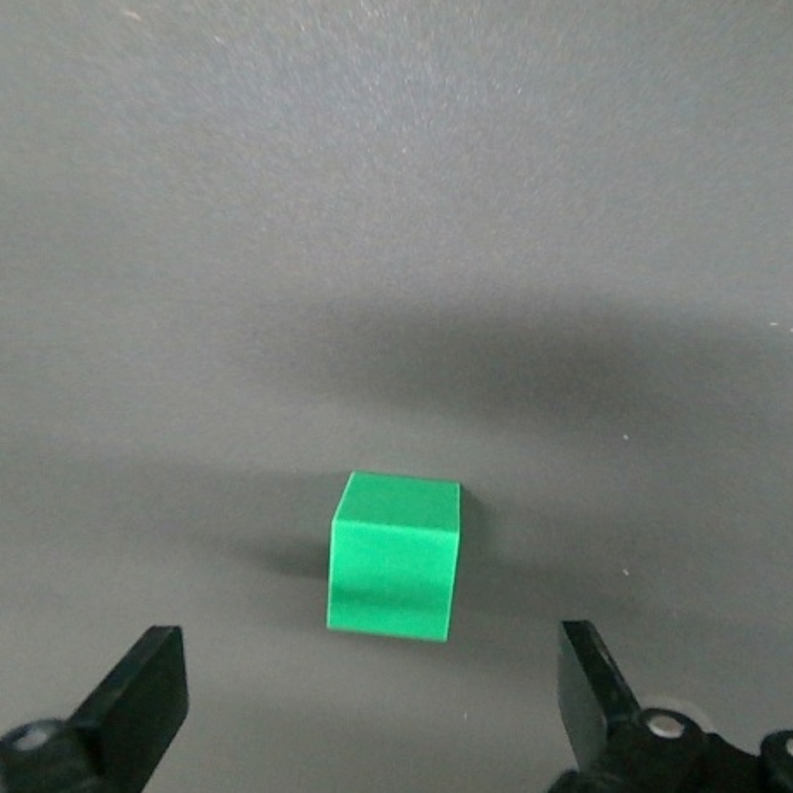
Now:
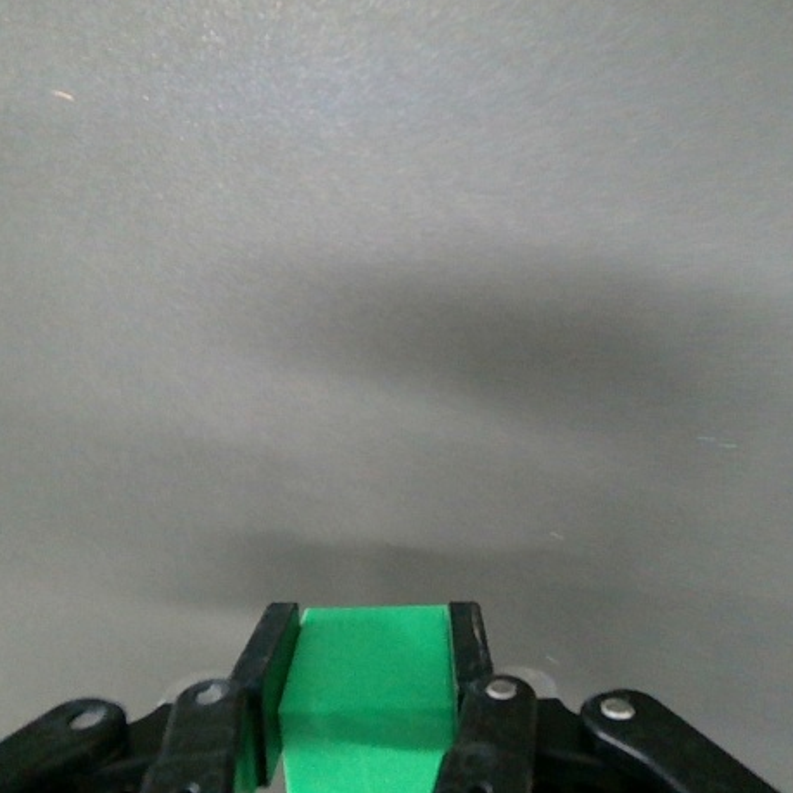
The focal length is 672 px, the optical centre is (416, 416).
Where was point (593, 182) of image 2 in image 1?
[644, 64]
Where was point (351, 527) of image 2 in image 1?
[415, 435]
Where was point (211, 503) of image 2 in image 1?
[276, 418]
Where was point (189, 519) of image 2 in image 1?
[254, 436]
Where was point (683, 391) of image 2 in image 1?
[742, 273]
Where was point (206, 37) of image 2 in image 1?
out of view
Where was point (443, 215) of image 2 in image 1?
[498, 107]
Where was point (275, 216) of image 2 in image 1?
[335, 119]
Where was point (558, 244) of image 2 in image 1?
[613, 129]
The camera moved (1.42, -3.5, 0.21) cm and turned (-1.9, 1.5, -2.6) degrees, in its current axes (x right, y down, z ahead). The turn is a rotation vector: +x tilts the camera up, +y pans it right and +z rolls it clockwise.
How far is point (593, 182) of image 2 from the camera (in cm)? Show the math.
Match in image 1: (644, 64)
Lens distortion: small
Corrected for the turn = (644, 64) rotated by (1.9, -1.5, 2.6) degrees = (645, 49)
Shift in y = 49 − 182 = -133 px
Pixels from centre = 49 − 416 = -367 px
Depth = (focal length × move down − pixels from centre × move ahead) / shift = (672 × (-3.5) − (-367) × 0.21) / (-133) = (-2352 − (-77.07)) / (-133) = -2274.93 / (-133) = 17.1 cm
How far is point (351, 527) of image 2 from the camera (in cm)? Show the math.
Match in image 1: (415, 435)
Lens distortion: small
Corrected for the turn = (415, 435) rotated by (1.9, -1.5, 2.6) degrees = (397, 412)
Shift in y = 412 − 527 = -115 px
Pixels from centre = 412 − 416 = -4 px
Depth = (focal length × move down − pixels from centre × move ahead) / shift = (672 × (-3.5) − (-4) × 0.21) / (-115) = (-2352 − (-0.84)) / (-115) = -2351.16 / (-115) = 20.4 cm
